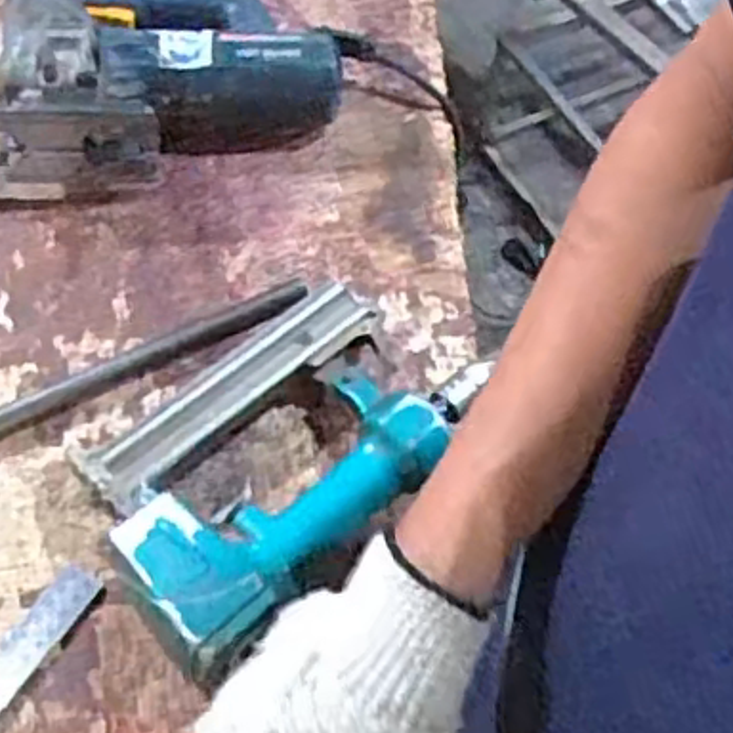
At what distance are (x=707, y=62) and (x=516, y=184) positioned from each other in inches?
51.06

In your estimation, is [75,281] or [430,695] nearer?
[430,695]

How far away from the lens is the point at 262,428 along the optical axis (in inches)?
26.26

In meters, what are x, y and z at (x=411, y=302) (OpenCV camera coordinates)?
(0.030, -0.044, 0.724)

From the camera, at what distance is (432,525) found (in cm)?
39.3

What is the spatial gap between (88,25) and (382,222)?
0.815 feet

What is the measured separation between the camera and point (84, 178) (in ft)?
2.410

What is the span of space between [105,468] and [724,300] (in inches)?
15.68

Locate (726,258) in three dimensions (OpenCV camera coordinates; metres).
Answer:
(0.104, -0.031, 0.307)

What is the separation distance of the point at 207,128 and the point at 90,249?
122 millimetres

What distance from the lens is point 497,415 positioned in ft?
1.335

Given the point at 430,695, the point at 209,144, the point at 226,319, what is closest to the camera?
the point at 430,695

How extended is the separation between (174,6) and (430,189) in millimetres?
239

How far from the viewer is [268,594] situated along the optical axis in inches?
21.99

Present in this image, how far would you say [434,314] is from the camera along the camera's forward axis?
0.720 metres

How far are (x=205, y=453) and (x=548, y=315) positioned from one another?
309mm

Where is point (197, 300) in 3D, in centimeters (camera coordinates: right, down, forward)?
(-11.3, -4.5, 71.3)

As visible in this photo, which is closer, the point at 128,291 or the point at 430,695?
the point at 430,695

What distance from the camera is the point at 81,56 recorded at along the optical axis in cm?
71.5

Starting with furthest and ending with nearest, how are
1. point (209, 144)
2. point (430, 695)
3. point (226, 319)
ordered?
point (209, 144), point (226, 319), point (430, 695)

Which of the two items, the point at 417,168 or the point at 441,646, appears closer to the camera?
the point at 441,646

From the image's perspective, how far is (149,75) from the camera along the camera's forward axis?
72.1cm

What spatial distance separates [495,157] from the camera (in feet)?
5.613
